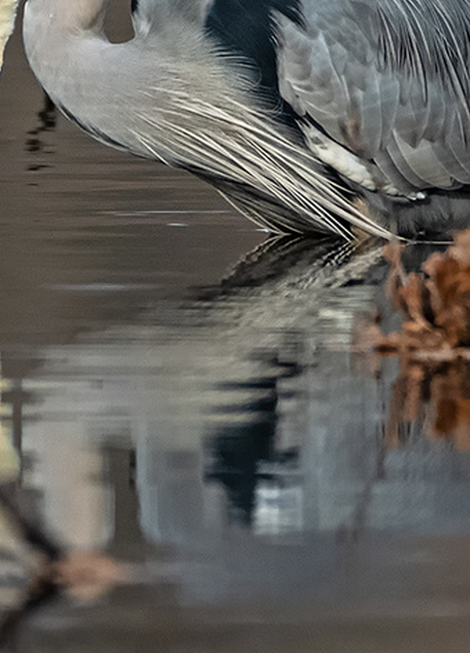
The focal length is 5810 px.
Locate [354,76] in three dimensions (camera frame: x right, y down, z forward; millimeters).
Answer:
(380, -796, 18483)

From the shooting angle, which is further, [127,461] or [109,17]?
[109,17]

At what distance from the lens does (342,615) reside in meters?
10.8

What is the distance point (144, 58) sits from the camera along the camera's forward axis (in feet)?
60.9

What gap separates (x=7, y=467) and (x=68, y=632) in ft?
7.40

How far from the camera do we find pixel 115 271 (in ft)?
57.7

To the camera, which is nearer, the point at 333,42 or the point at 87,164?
the point at 333,42

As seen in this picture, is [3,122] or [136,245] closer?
[136,245]

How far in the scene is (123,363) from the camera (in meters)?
15.0

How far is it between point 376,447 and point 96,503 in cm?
112

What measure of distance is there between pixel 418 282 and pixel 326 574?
3.91m

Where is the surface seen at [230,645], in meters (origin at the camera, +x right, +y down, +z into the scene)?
(-0.01, 0.57, 10.44)

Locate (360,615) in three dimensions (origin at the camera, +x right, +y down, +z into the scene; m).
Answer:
(0.23, 0.53, 10.76)

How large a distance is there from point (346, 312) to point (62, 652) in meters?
6.27

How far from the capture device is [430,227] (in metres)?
19.2

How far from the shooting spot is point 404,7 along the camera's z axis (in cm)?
1872

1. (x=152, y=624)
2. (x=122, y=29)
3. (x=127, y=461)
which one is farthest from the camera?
(x=122, y=29)

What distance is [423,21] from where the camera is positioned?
18811 mm

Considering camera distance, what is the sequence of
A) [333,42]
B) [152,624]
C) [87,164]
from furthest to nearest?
[87,164]
[333,42]
[152,624]

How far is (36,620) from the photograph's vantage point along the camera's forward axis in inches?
422

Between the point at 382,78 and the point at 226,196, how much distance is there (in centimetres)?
98

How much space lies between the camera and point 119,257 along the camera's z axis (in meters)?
18.1

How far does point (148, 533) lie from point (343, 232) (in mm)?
7204
